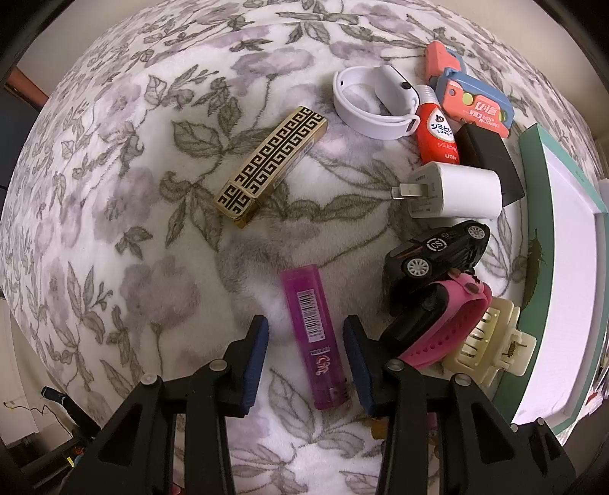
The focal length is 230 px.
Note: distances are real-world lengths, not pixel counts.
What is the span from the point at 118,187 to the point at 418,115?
8.86 inches

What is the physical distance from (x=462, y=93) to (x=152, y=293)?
25.6 cm

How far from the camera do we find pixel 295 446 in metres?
0.12

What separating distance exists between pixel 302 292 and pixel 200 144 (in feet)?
0.39

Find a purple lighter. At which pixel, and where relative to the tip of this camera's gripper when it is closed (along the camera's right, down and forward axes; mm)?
(313, 335), offset (5, 2, -16)

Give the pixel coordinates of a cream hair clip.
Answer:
(491, 347)

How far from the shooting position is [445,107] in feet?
0.39

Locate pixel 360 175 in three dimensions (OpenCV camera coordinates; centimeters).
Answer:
(3.4, -5.1, 13.0)

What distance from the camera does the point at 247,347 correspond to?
0.09 m

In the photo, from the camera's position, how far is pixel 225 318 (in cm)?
12.6

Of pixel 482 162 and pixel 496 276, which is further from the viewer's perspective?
pixel 496 276

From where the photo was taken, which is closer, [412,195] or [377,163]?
[412,195]

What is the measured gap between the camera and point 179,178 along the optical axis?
0.435 ft

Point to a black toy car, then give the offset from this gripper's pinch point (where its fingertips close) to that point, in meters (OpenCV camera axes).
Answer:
(438, 251), offset (0.063, -0.039, -0.035)

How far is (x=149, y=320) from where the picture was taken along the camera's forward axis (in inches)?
4.99

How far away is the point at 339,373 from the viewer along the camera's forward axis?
114 millimetres

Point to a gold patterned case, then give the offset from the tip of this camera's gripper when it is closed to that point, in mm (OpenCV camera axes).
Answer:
(272, 166), offset (-16, -85, -14)

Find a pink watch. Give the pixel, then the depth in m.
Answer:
(438,328), 0.087 m

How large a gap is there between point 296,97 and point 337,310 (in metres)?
0.14

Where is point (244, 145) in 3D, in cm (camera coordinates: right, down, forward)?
(-3.8, -7.4, 13.3)

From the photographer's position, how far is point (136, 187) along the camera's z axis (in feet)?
0.44
